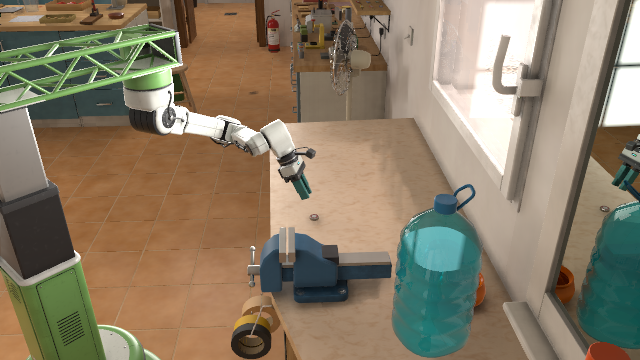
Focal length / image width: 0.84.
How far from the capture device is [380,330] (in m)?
1.368

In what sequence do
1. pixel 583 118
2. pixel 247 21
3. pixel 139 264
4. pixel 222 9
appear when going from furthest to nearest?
pixel 222 9 → pixel 247 21 → pixel 139 264 → pixel 583 118

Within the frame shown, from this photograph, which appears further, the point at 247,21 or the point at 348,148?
the point at 247,21

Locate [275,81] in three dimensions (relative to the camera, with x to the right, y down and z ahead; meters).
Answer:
(-0.479, -1.059, 5.802)

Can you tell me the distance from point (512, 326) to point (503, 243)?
1.045 feet

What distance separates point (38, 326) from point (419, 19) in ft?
6.349

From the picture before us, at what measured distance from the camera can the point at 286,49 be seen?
6.942 metres

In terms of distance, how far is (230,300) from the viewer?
2731 mm

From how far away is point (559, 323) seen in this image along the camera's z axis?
114.3 cm

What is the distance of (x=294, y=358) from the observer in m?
1.648

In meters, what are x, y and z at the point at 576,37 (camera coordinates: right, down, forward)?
(0.524, -0.291, 1.102)

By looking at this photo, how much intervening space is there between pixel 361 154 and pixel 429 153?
0.287 metres

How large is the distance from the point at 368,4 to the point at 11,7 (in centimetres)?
342.6

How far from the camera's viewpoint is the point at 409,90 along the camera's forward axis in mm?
2712

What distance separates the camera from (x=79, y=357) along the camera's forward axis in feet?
5.238

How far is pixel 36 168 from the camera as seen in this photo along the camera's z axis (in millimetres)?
1350

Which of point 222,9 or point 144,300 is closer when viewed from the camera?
point 144,300

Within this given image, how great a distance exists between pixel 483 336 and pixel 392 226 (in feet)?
1.724

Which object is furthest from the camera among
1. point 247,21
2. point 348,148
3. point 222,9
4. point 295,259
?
point 222,9

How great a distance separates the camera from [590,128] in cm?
101.9

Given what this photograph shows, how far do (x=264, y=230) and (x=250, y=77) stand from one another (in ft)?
9.951

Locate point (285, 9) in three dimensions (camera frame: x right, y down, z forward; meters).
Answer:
(-0.438, -2.166, 6.855)

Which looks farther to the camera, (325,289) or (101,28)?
(101,28)
